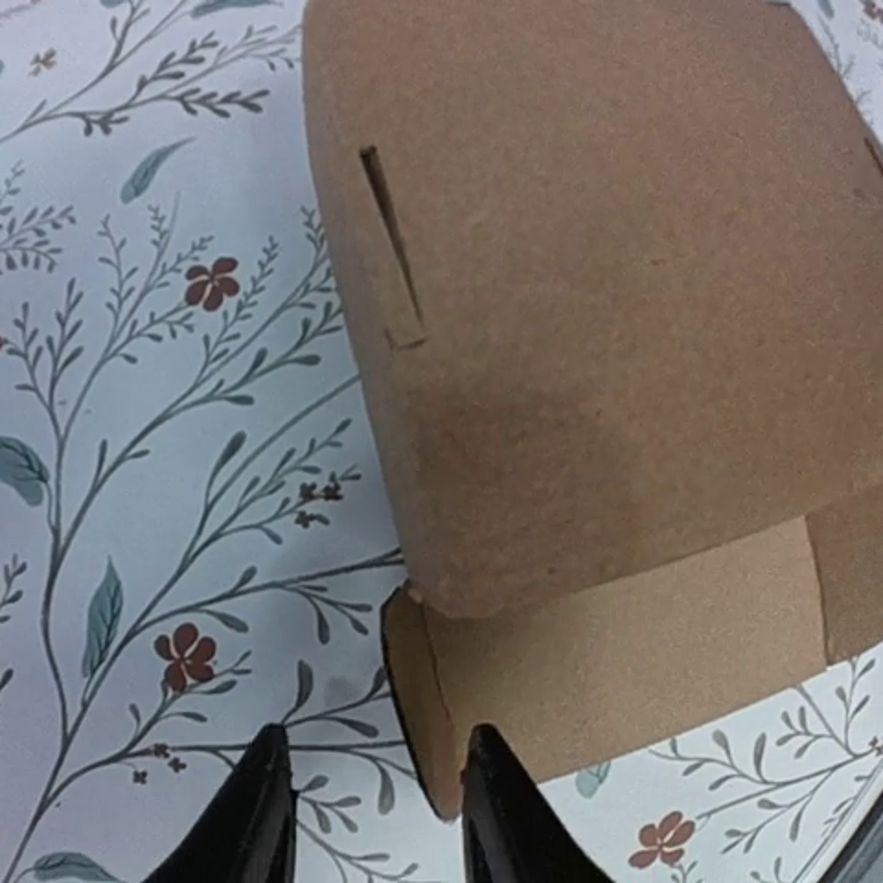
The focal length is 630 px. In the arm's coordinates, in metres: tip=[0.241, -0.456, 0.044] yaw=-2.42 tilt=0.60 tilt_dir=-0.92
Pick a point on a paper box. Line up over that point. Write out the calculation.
Paper box: pixel (663, 372)
Spot straight below the gripper: (370, 694)
Gap right in the picture ≈ 0.037 m
Gap up in the picture ≈ 0.058 m
Picture right, in the arm's axes = (cos(yaw), sin(yaw)) = (cos(-2.42), sin(-2.42)) = (-0.751, -0.661)
Picture up, in the arm's axes = (-sin(yaw), cos(yaw)) = (0.661, -0.751)
Move = gap right × picture right + gap up × picture up = 0.037 × (-0.751, -0.661) + 0.058 × (0.661, -0.751) = (0.011, -0.068) m
Target = tip + move = (0.241, -0.456) + (0.011, -0.068) = (0.252, -0.524) m
Length of the move = √(0.011² + (-0.068)²) = 0.069 m
Lined up to begin with (within 0.02 m)? 0.069 ≥ 0.02, so no
